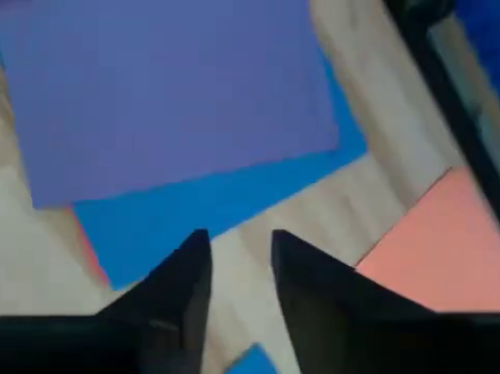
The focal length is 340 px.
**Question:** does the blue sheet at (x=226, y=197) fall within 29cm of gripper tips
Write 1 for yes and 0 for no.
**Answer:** 1

